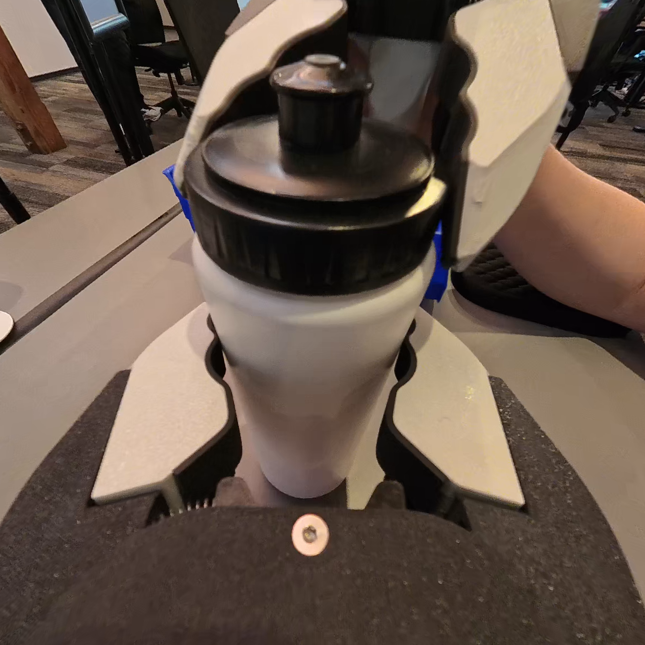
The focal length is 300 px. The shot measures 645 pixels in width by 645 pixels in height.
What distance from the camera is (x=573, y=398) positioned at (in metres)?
0.271

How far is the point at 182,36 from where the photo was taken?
35.94 inches

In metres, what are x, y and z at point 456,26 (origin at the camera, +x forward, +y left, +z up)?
(0.089, -0.039, 0.086)

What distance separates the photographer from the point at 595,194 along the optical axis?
25.2cm

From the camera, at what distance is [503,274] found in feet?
1.160

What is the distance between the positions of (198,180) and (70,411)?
0.865 ft

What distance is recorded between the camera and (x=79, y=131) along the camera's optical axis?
8.329ft

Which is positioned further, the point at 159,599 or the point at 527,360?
the point at 527,360

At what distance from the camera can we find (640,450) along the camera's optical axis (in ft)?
0.798

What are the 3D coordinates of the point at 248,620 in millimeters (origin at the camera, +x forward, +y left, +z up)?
(40, 10, -40)

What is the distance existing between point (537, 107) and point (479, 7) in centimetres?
4.8

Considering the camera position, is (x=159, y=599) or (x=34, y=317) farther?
(x=34, y=317)

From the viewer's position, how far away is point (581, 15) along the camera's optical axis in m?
0.087

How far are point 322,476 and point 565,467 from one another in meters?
0.112

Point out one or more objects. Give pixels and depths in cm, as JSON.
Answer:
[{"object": "white squeeze bottle", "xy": [304, 372], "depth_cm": 8.5}, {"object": "spout", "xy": [318, 107], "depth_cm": 5.9}]

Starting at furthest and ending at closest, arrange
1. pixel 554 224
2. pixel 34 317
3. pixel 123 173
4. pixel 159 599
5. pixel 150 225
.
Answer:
pixel 123 173 → pixel 150 225 → pixel 34 317 → pixel 554 224 → pixel 159 599

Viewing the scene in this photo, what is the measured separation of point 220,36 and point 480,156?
1.432 metres

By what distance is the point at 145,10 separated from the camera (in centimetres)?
221.7
